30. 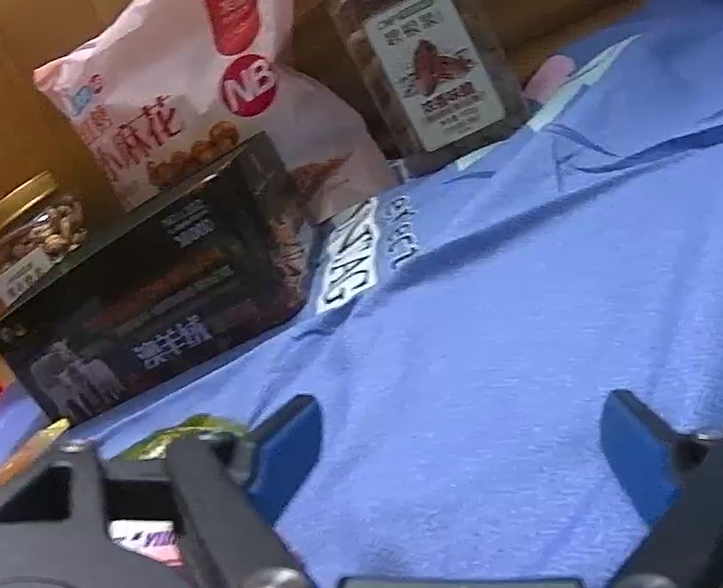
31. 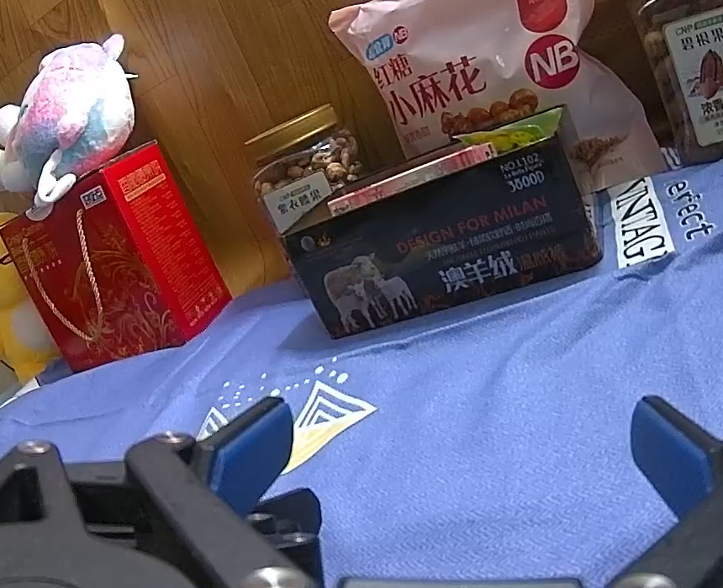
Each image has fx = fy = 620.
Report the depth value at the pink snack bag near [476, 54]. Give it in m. around 0.464 meters
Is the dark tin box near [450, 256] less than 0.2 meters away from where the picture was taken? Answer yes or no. no
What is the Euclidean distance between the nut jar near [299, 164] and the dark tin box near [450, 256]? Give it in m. around 0.209 meters
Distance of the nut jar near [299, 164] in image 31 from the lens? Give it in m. around 0.547 meters
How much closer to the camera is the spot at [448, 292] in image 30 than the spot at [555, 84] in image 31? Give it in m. 0.194 meters
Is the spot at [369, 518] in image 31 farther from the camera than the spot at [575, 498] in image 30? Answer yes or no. yes
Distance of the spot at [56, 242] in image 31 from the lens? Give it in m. around 0.616 meters
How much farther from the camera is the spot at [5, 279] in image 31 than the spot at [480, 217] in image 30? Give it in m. 0.407 meters
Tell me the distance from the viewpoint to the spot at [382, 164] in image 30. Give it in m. around 0.440 meters
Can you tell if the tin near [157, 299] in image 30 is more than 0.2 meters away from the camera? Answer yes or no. yes
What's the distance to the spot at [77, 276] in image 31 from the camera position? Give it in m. around 0.625 meters
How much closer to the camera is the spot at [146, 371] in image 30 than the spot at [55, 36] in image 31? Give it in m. 0.303 meters
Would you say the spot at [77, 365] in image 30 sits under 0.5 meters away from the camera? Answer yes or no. yes
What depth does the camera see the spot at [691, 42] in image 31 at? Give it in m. around 0.380 meters
